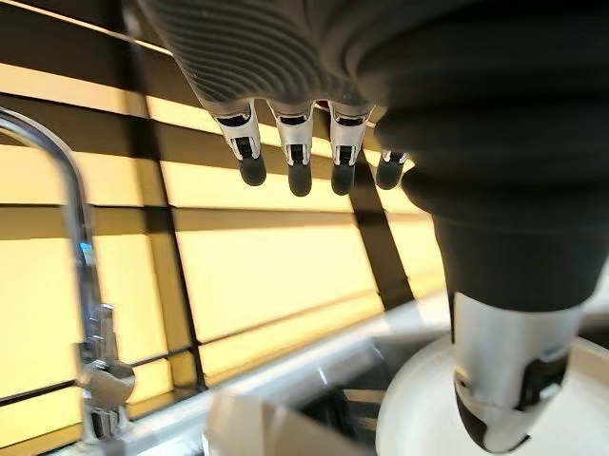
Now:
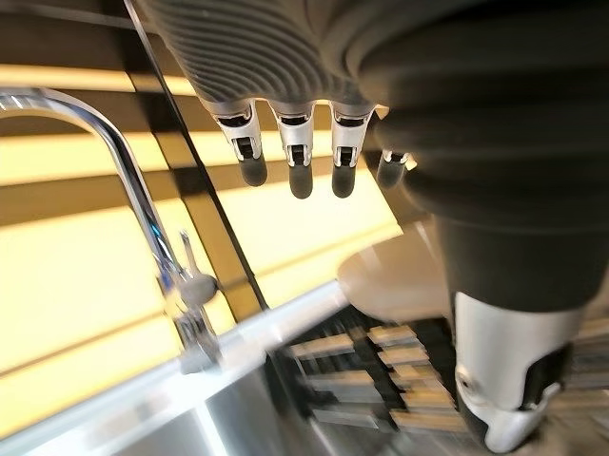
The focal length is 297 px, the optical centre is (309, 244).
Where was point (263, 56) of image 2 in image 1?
on the gripper
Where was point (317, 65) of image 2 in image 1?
on the gripper
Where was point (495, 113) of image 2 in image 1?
on the gripper
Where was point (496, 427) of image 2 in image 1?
on the gripper
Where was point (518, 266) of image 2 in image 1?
on the gripper
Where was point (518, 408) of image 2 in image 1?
on the gripper
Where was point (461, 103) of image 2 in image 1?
on the gripper
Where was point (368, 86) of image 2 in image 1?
on the gripper
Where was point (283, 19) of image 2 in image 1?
on the gripper
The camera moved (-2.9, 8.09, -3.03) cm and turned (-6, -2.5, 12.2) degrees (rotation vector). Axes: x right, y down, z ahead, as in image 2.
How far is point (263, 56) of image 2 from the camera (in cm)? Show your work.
Match in image 1: it moves with the camera, so can't triangulate
Estimated depth ~ 6.8 cm
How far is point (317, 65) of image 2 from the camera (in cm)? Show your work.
Match in image 1: it moves with the camera, so can't triangulate
Estimated depth ~ 7.4 cm
